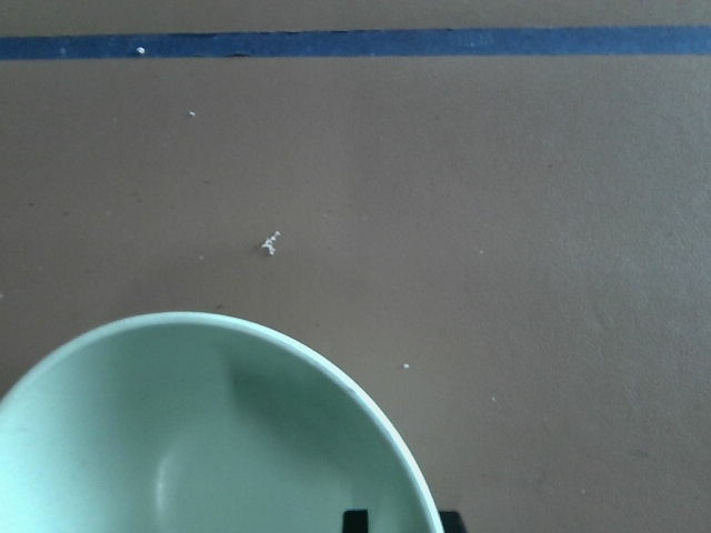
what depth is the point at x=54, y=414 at 14.7 centimeters
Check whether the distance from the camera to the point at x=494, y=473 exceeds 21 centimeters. no
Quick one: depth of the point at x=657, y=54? 17.2 centimeters
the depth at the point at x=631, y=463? 16.4 centimeters
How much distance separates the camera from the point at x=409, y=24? 18.6 centimeters
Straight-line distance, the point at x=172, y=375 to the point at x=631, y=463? 14.7 centimeters
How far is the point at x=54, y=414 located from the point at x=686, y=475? 19.2 centimeters
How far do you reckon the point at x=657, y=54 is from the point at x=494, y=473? 15.0 centimeters
